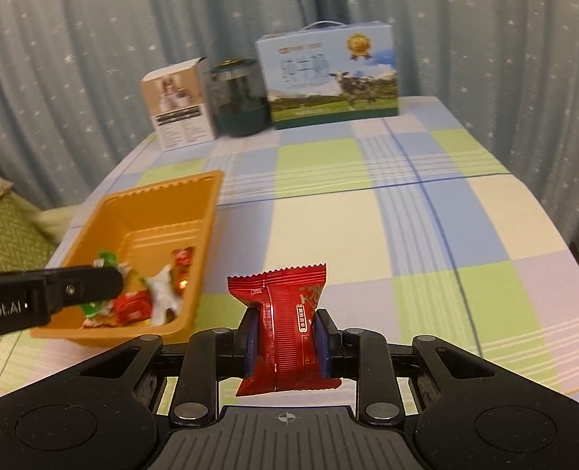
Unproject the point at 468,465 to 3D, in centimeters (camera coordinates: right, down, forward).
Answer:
(3.0, 3.8, 3.8)

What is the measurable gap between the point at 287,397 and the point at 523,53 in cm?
110.2

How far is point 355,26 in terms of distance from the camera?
55.4 cm

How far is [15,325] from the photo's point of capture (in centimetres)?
8.4

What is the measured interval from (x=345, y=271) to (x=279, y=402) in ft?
0.566

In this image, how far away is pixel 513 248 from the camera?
1.082ft

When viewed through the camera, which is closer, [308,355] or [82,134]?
[308,355]

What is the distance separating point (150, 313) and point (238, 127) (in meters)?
0.471

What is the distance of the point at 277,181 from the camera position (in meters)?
0.525

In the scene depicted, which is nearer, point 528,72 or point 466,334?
point 466,334

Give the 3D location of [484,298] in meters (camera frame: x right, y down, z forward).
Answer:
(0.202, 0.065, 0.292)

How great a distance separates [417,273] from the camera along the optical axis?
0.338m

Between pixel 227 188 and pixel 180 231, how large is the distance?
0.114 m

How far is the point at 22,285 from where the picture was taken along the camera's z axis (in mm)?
88

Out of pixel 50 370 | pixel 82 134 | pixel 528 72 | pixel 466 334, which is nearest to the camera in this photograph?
pixel 466 334

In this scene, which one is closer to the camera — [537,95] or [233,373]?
[233,373]

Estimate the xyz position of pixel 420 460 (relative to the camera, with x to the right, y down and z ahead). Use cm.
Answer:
(2.2, 3.8, 4.3)

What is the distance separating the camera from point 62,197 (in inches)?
43.79

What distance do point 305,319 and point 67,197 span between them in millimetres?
1361

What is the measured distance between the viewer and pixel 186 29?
28.61 inches

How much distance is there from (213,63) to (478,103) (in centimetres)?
77.3

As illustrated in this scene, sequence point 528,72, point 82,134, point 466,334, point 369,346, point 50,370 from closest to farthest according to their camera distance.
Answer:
point 369,346
point 466,334
point 50,370
point 528,72
point 82,134

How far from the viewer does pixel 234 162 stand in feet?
1.987
